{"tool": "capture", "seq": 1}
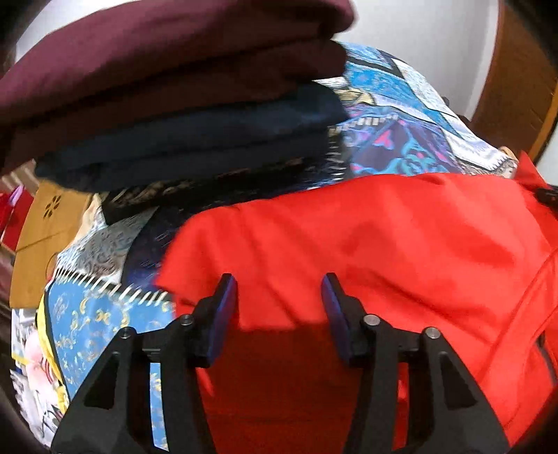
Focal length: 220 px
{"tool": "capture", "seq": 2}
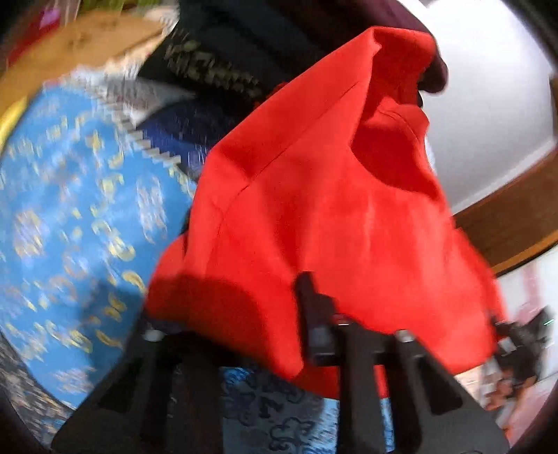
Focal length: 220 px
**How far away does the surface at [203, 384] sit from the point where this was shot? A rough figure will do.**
5 centimeters

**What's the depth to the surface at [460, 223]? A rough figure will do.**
152 centimeters

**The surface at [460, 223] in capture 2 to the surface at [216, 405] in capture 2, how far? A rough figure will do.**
232 centimeters

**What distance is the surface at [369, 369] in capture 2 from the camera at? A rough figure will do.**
5 centimeters

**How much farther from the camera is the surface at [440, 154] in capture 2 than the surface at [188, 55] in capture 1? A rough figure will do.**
122 centimeters

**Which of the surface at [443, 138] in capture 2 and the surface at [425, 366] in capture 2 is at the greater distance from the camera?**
the surface at [443, 138] in capture 2

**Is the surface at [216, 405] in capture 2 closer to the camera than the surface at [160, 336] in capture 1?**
yes

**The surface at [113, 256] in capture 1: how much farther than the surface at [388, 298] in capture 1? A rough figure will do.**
5 centimeters

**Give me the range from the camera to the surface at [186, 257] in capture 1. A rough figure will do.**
12 centimeters

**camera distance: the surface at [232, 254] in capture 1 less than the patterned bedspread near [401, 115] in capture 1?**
yes

